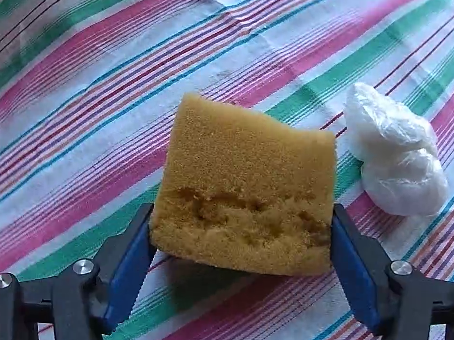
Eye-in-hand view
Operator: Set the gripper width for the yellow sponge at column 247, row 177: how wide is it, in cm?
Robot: 6 cm.
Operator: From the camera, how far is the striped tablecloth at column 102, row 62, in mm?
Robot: 168 mm.
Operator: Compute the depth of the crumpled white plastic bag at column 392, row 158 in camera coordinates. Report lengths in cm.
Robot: 11 cm.
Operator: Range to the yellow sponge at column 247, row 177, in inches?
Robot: 4 in.
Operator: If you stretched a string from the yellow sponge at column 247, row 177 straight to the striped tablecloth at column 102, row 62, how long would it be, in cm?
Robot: 12 cm.
